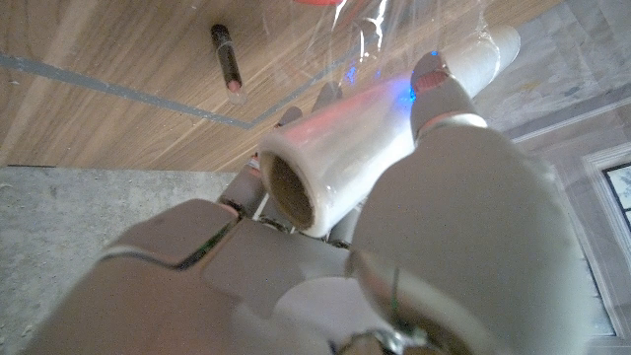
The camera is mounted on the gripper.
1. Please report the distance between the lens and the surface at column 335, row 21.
That's 27.3 centimeters.
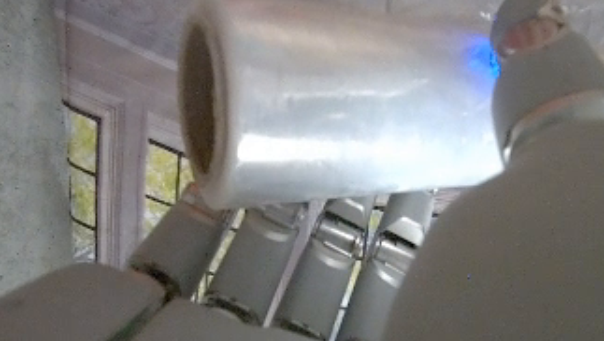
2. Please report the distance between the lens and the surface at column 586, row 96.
That's 8.5 centimeters.
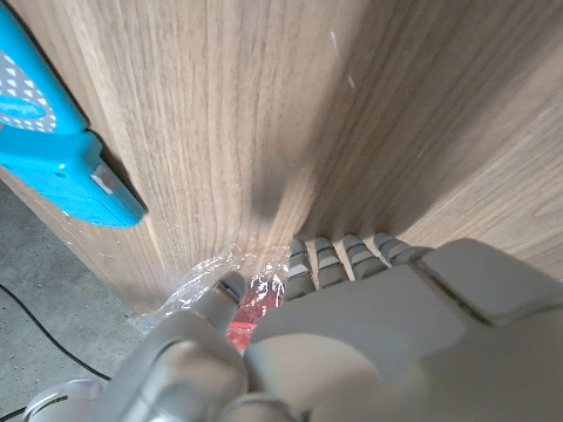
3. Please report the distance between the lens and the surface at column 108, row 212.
That's 19.7 centimeters.
